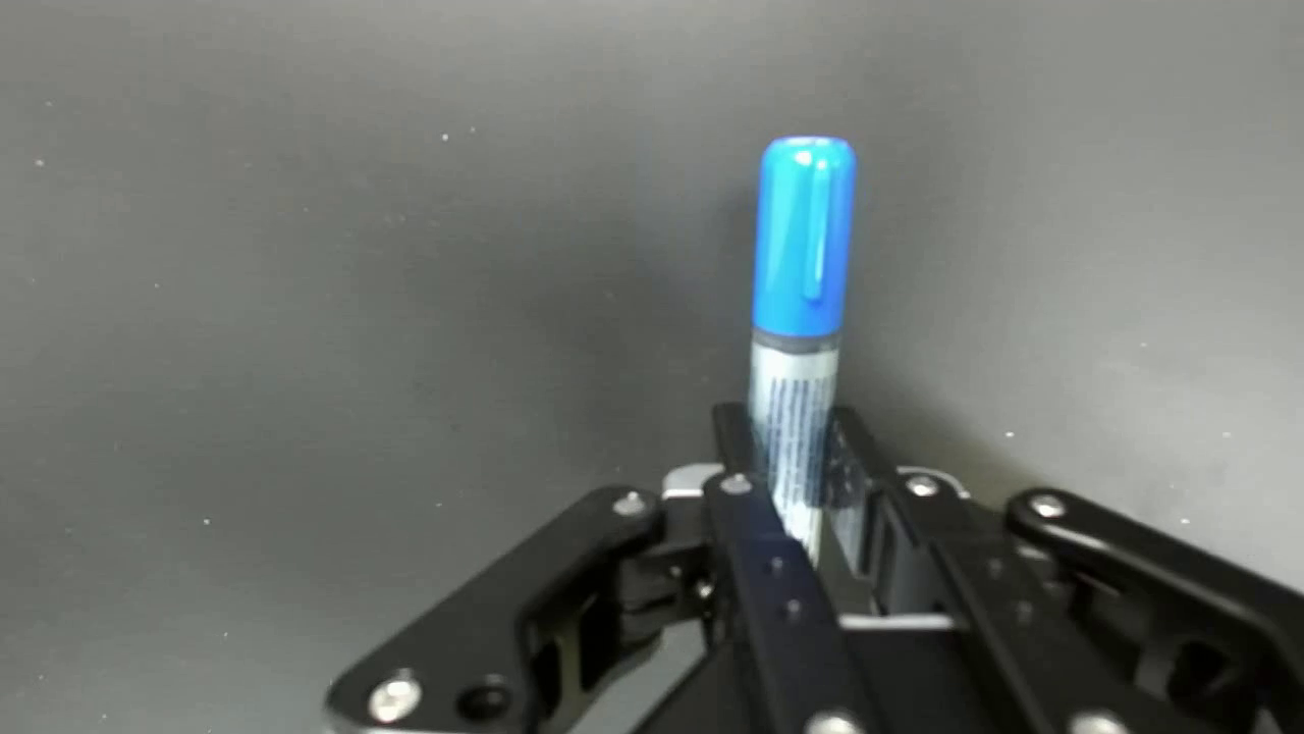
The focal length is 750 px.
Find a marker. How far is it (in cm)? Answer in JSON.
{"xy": [808, 164], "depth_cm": 13.8}
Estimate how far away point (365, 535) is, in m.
0.241
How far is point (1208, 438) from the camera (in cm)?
22.5
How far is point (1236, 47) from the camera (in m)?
0.188
